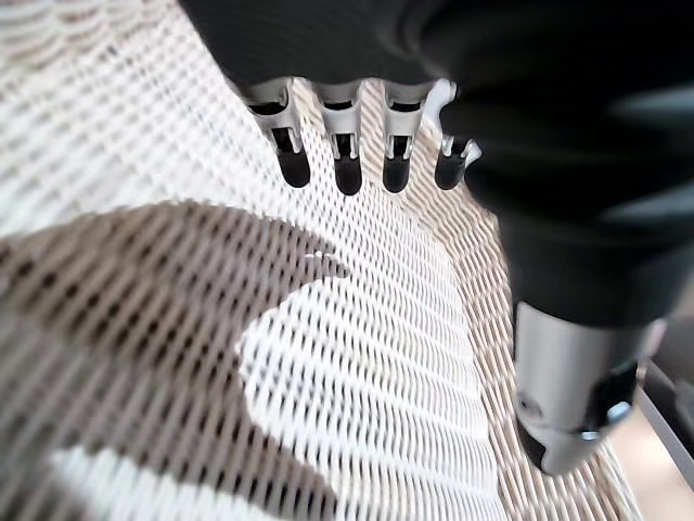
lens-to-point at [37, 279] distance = 9 cm
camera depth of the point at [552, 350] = 7 cm
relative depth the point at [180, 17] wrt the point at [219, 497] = 9 cm
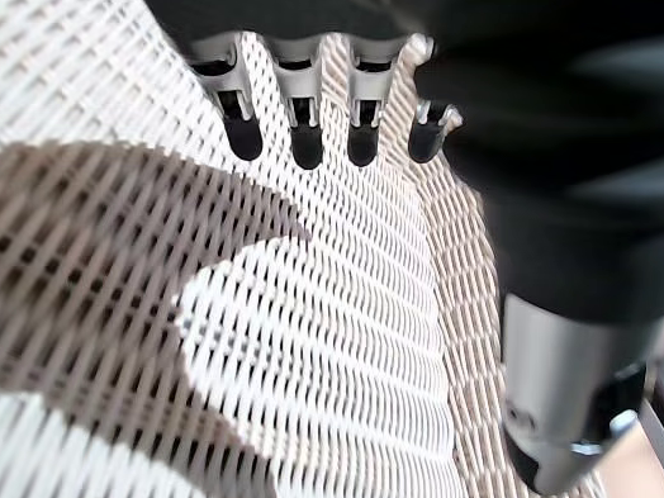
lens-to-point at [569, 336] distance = 6 cm
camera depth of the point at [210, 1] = 7 cm
